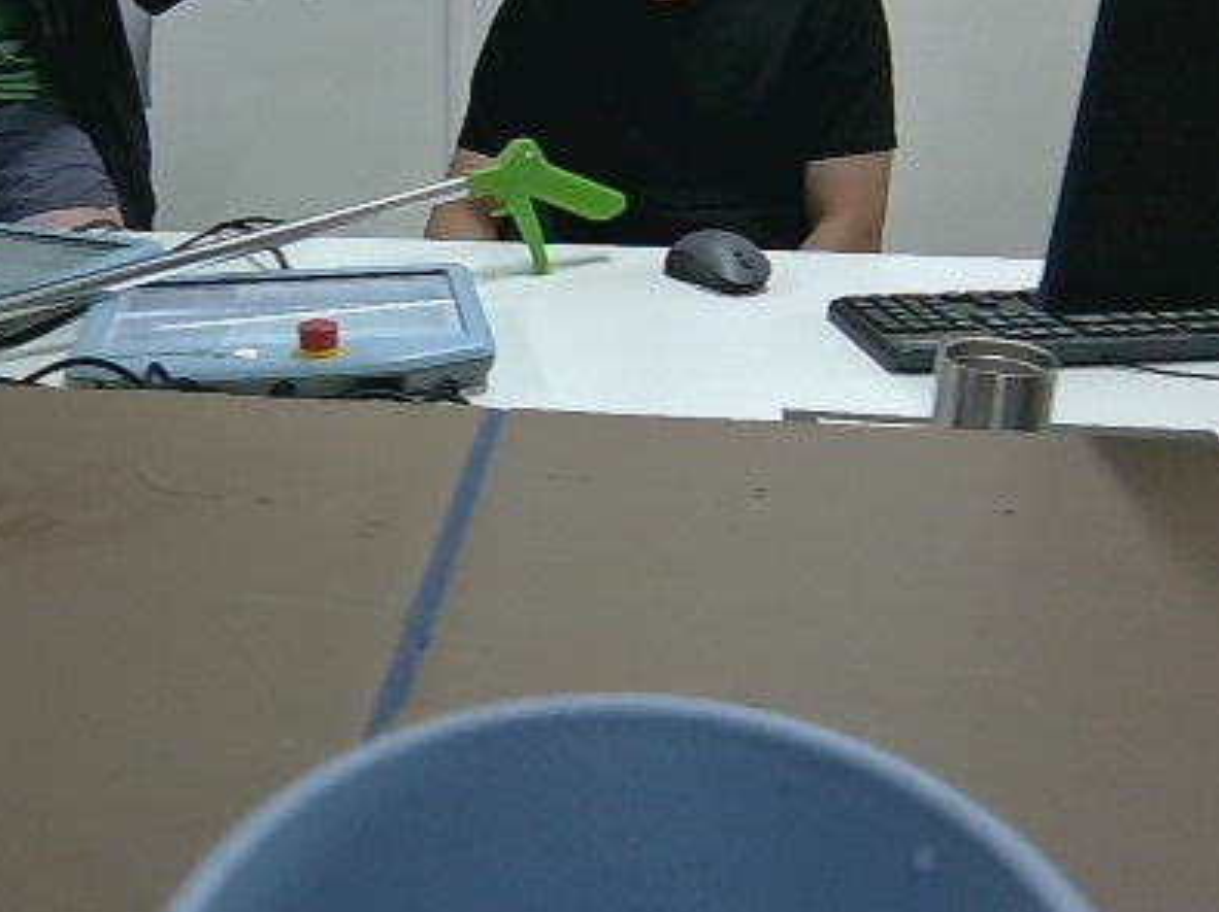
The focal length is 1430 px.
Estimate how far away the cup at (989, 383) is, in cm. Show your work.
Actual span ≈ 5.2 cm
Endpoints: (939, 383), (1053, 383)
Span in the image = 1053 − 939 = 114 px
Distance from the camera = focal length × actual span ÷ span in the image = 1430 × 5.2 ÷ 114 = 65.2 cm
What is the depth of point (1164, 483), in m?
0.616
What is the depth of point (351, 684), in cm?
46.5
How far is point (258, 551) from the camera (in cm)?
55.2
